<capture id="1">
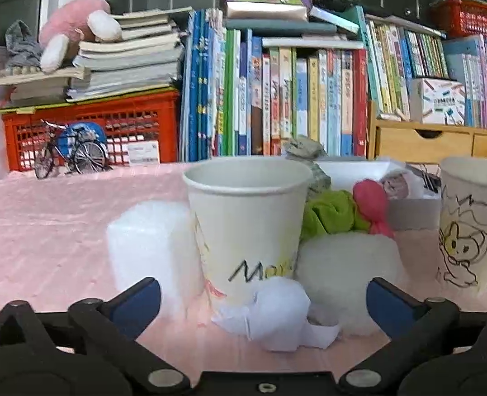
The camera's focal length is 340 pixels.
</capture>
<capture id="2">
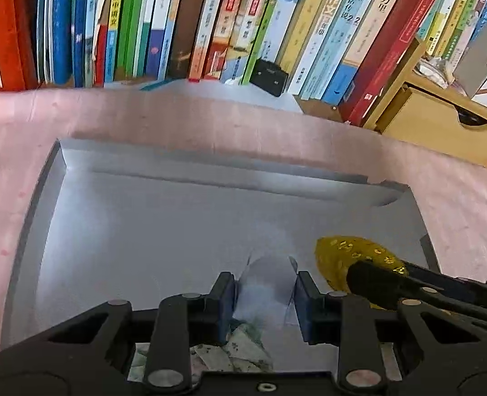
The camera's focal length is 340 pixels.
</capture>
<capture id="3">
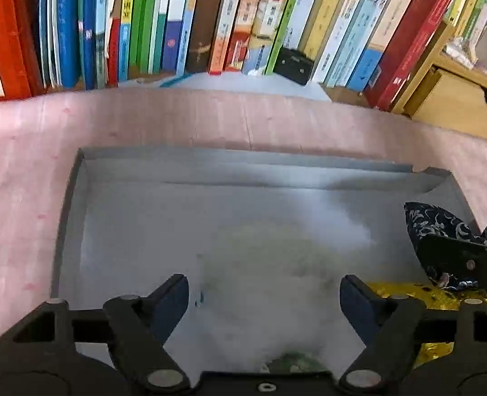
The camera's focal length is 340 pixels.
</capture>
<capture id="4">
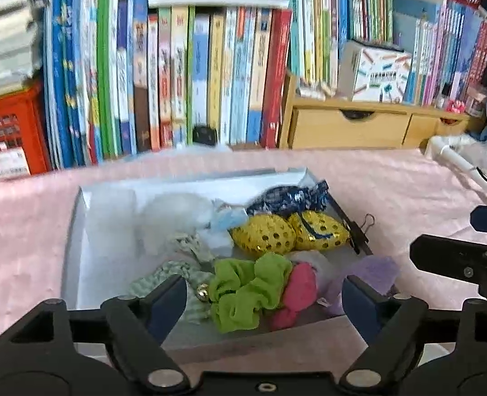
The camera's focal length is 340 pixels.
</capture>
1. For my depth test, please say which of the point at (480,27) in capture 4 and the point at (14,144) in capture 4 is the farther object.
the point at (480,27) in capture 4
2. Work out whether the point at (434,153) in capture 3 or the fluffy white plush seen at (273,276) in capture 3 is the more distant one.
the point at (434,153) in capture 3
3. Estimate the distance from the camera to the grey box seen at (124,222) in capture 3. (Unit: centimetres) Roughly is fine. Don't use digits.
twenty centimetres
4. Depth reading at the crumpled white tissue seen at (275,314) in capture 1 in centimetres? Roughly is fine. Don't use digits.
sixteen centimetres
